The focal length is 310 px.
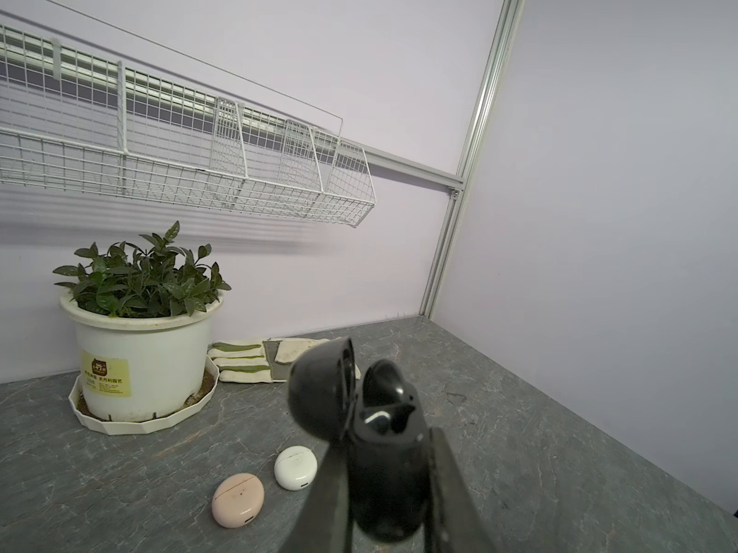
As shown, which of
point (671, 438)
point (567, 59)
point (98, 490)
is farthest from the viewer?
point (567, 59)

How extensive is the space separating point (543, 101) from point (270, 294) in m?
0.77

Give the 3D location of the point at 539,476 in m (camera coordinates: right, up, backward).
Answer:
(0.260, -0.283, -0.462)

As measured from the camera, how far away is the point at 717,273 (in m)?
0.52

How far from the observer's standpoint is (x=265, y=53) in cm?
48.7

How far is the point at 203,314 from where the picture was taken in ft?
1.30

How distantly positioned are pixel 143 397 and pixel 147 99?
1.171ft

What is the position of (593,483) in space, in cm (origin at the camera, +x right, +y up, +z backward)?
(35.1, -30.2, -47.3)

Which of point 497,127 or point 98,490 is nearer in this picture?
point 98,490

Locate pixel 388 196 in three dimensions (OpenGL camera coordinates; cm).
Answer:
(5.0, 18.7, -76.6)

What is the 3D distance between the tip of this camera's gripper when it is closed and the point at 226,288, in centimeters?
38.5

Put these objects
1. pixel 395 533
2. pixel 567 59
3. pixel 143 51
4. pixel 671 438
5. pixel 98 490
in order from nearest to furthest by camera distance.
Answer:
pixel 395 533
pixel 98 490
pixel 143 51
pixel 671 438
pixel 567 59

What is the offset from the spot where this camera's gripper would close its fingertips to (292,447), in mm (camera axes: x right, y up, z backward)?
(-99, -151, -304)

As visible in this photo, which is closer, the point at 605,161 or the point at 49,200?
the point at 49,200

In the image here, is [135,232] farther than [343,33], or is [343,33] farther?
[343,33]

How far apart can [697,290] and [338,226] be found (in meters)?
0.70

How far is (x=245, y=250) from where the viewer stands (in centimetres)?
59.7

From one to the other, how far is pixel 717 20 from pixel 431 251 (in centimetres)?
70.1

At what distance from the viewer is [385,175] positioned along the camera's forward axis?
2.424 feet

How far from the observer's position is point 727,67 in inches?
19.90

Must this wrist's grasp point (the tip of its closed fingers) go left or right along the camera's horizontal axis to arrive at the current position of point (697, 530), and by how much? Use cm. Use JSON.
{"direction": "right", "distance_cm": 47.2}

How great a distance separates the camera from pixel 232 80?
47.1cm

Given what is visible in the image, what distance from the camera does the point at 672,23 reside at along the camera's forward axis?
0.56m

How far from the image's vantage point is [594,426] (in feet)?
2.02

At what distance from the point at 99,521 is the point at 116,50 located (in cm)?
48.4

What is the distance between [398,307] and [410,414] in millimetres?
851

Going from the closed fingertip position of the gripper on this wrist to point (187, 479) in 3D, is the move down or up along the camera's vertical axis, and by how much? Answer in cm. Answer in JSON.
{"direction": "down", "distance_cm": 16.0}
